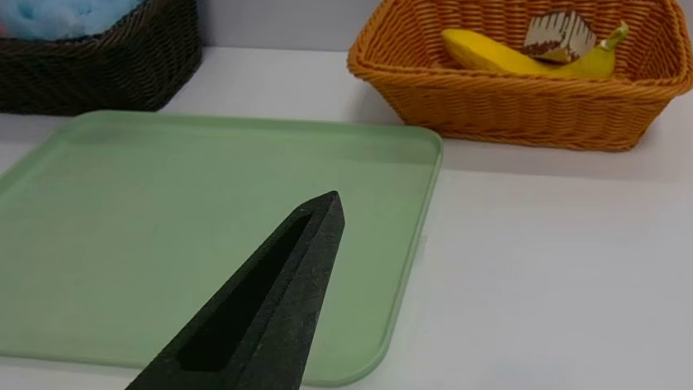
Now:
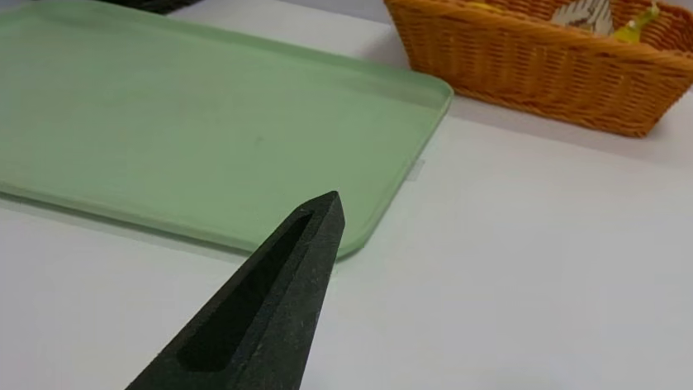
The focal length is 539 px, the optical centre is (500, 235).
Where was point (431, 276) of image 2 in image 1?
[447, 373]
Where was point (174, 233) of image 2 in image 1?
hidden
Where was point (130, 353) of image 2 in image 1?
out of view
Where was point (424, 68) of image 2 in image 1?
[412, 120]
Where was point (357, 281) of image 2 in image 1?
out of view
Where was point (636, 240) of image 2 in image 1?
[626, 287]
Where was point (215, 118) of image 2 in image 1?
[238, 230]
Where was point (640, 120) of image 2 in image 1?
[626, 137]
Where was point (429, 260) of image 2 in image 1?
[444, 355]
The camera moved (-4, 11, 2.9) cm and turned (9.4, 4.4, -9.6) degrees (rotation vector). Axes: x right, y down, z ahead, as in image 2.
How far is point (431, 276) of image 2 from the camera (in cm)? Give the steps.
Same point in image 1: (447, 373)
Lens distortion: small
With the camera's turn undone = (447, 373) rotated by (-9.4, -4.4, 9.6) degrees = (369, 459)
Disparity in y = 459 − 276 = 183 px
Pixels from centre = 459 − 235 = 224 px
Depth = (focal length × move down − pixels from centre × move ahead) / disparity = (539 × 11 − 224 × 2.9) / 183 = (5929 − 649.6) / 183 = 5279.4 / 183 = 28.8 cm
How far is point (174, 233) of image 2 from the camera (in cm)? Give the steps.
Same point in image 1: hidden, so can't triangulate
Depth by eye ≈ 28.0 cm
